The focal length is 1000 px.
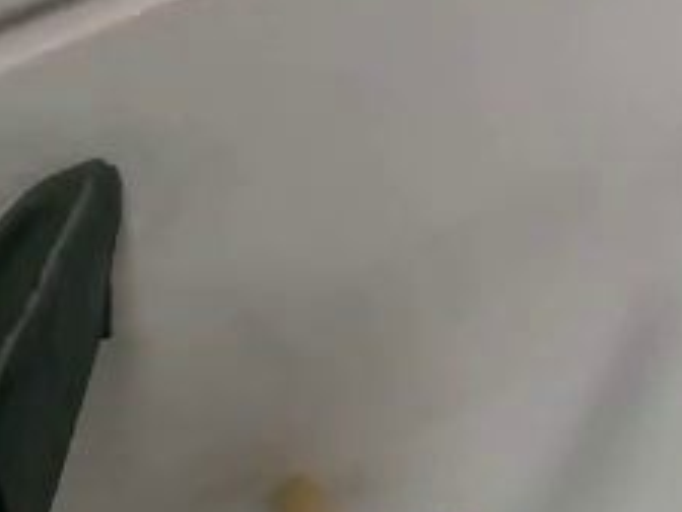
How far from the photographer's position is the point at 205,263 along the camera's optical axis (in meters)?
0.169

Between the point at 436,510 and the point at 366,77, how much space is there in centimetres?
13.6

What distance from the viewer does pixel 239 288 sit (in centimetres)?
17.6

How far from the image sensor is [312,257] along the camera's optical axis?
17.9 cm

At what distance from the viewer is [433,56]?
0.162 meters

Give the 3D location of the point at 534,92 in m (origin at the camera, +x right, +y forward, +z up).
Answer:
(0.035, 0.177, 0.030)

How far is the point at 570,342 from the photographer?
0.763ft

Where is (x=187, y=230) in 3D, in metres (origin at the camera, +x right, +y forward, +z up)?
(-0.024, 0.163, 0.004)

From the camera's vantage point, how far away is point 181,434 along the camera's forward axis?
0.194 metres

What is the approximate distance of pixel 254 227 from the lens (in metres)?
0.169

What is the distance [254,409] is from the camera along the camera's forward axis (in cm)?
19.9

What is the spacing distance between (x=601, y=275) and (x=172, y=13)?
122 millimetres

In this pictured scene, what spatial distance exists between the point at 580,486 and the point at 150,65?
0.634 feet

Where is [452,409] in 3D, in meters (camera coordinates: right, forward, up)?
(0.026, 0.229, -0.035)

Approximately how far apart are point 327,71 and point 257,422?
0.257ft

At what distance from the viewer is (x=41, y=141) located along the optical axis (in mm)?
142

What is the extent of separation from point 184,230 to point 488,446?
4.55 inches
